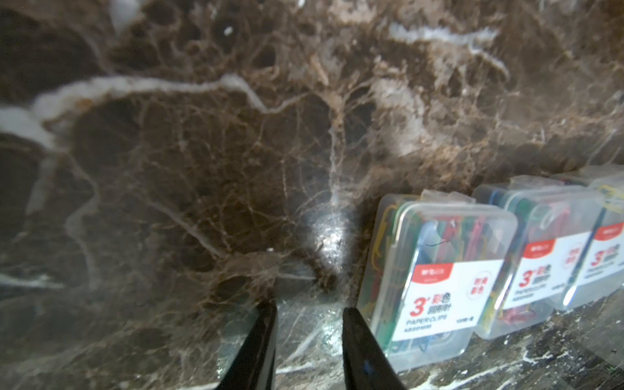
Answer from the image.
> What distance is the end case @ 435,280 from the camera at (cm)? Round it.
8 centimeters.
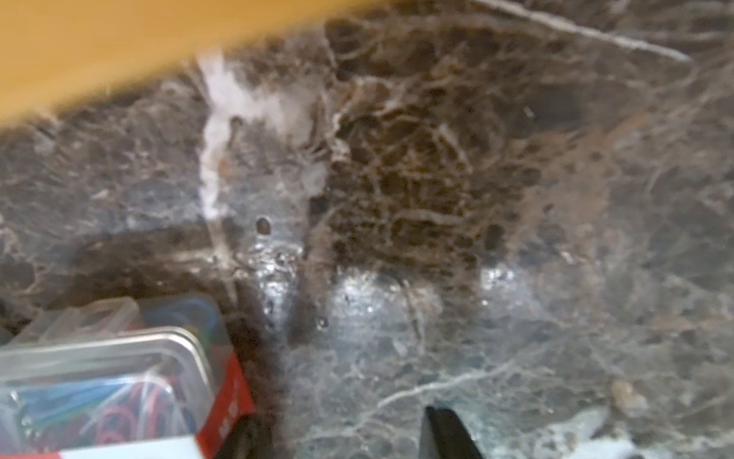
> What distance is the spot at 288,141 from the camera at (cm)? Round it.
9 centimeters.
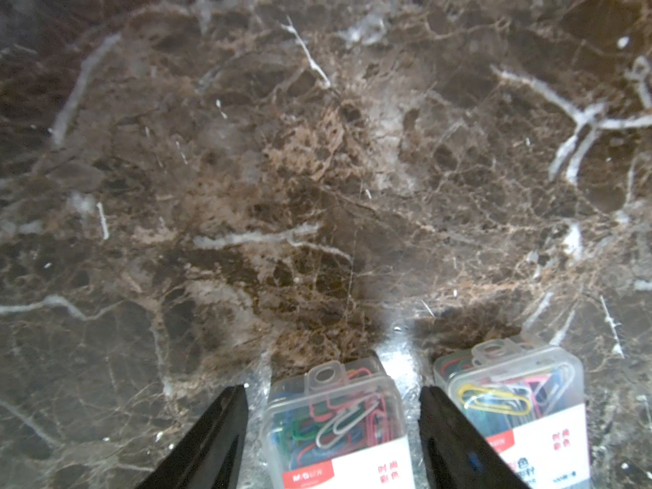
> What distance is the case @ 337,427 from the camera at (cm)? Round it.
10 centimeters.
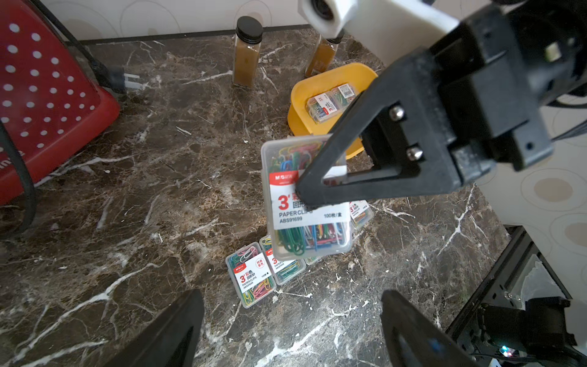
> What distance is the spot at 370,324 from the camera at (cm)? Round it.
34 centimeters.
